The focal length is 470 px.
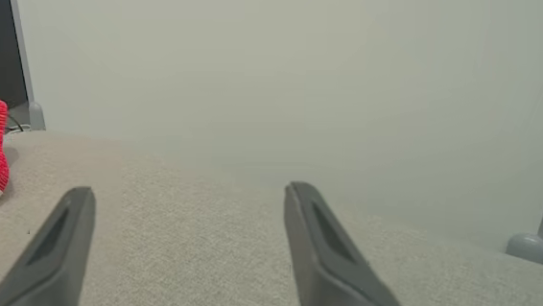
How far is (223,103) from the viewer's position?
748 millimetres

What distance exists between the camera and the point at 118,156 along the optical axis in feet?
1.532

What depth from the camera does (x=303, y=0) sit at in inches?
24.97

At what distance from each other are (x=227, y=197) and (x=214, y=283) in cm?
12.8

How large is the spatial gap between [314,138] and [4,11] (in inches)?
54.91

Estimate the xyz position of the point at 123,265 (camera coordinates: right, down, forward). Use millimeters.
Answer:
(-93, 71, 287)

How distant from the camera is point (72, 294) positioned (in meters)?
0.080

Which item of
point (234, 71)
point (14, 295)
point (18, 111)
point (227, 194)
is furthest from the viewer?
point (18, 111)

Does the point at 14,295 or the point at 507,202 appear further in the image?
the point at 507,202

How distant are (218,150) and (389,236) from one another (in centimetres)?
46.3

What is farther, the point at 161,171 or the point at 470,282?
the point at 161,171

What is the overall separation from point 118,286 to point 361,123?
1.489 feet

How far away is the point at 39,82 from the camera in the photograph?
947 mm

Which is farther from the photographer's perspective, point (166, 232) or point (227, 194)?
point (227, 194)

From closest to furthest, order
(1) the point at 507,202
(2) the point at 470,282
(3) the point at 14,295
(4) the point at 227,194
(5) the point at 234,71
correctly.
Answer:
(3) the point at 14,295
(2) the point at 470,282
(4) the point at 227,194
(1) the point at 507,202
(5) the point at 234,71

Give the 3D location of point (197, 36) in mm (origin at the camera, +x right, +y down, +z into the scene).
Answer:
(-116, -181, 727)

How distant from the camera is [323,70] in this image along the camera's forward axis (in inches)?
25.81

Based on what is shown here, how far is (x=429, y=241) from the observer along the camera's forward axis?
0.361m

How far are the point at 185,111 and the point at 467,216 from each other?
43.8 cm

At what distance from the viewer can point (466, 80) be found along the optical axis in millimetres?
581

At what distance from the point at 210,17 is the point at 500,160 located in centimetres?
42.3

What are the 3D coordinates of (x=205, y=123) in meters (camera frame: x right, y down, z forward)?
(-0.109, -0.050, 0.776)

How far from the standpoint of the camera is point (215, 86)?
743 millimetres
